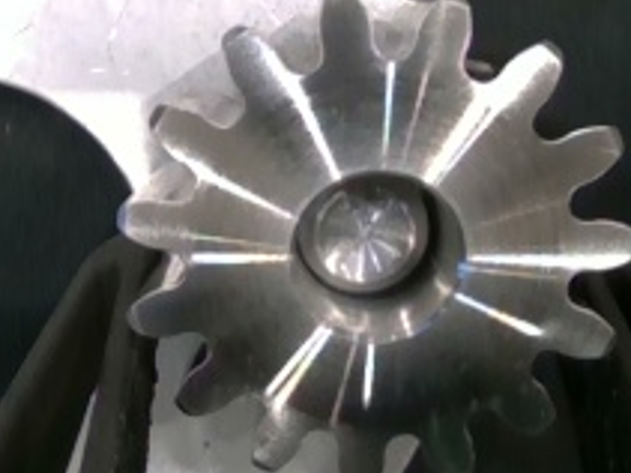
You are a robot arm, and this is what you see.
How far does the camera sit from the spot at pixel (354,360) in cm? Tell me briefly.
It's about 9.5 cm away.
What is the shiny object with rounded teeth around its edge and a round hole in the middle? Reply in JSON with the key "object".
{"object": "gear"}
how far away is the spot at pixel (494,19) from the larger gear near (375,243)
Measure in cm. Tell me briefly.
Just about 5.1 cm.
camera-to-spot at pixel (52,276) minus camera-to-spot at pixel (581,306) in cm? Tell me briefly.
by 3.4 cm
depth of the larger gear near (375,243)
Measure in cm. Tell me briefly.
Around 9.5 cm.
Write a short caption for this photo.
Close-up of a toothed wheel
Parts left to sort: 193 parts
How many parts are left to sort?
There are 193 parts left to sort.
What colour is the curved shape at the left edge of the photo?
Black
